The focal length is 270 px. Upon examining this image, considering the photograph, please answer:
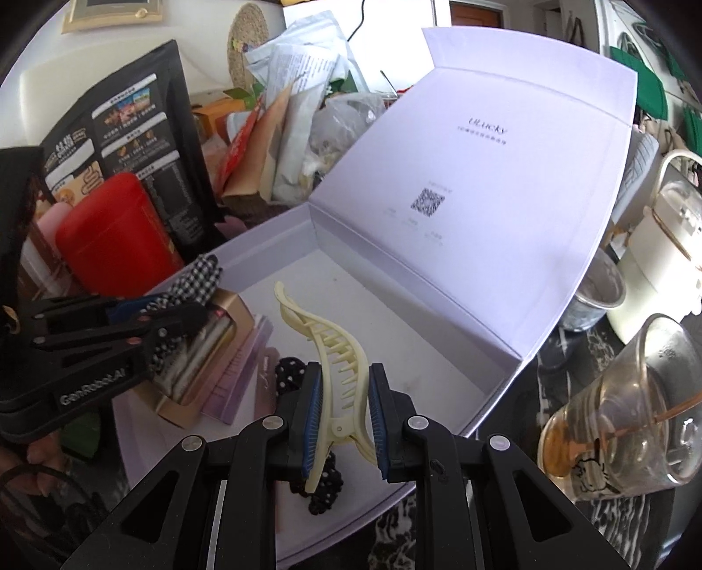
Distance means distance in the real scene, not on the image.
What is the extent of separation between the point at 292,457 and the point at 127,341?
3.36 inches

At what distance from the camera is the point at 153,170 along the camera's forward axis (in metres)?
0.211

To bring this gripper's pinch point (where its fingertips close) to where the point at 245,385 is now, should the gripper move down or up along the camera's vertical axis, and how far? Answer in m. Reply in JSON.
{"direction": "down", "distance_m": 0.027}

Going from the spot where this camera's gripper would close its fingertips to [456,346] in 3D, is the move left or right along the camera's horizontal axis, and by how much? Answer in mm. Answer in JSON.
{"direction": "right", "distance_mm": 73}

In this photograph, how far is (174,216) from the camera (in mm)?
251

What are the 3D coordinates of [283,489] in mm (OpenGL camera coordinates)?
(-38, -118, -134)

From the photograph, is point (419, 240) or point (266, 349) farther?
point (266, 349)

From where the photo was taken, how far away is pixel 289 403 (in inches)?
3.51

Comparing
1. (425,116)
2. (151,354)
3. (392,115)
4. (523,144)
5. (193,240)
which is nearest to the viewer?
(151,354)

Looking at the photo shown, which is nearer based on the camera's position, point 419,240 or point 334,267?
point 419,240

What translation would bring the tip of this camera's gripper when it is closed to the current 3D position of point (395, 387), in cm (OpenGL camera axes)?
(3.3, -2.4, -4.7)

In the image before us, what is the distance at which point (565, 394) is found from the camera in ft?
0.486

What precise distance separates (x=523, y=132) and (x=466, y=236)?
0.106 m

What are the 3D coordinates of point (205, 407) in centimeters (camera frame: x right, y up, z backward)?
(-9.8, -7.7, -16.2)

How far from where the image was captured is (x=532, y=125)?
5.41 inches

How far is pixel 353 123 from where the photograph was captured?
22.9 centimetres

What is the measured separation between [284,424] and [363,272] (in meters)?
0.164

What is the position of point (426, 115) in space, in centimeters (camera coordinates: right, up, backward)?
(7.4, 16.6, -19.4)

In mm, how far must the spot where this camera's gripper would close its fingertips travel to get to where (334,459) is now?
63

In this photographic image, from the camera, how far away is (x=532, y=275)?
124 millimetres

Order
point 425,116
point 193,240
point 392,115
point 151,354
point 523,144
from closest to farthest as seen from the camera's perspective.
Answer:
1. point 151,354
2. point 523,144
3. point 425,116
4. point 392,115
5. point 193,240

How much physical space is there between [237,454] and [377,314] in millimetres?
169

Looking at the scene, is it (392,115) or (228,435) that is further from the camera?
(392,115)

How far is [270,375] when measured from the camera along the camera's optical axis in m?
0.178

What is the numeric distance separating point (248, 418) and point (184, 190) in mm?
245

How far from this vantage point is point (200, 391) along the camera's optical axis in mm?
158

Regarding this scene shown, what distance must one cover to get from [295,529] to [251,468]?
0.114 meters
